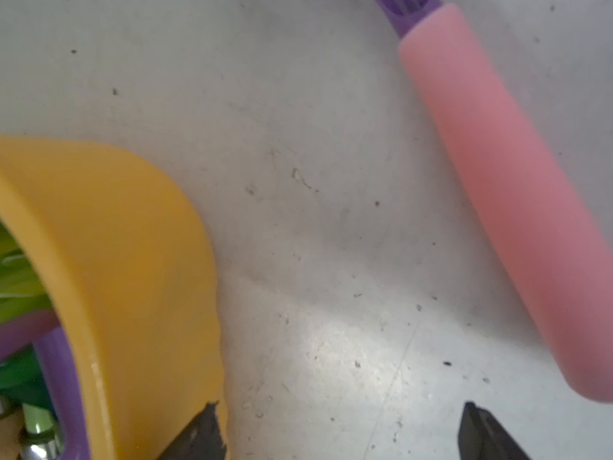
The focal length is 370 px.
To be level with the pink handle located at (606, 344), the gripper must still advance 0.6 cm.
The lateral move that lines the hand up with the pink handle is 6.3 cm to the right.
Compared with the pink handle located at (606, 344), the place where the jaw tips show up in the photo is lower.
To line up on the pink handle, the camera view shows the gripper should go up.
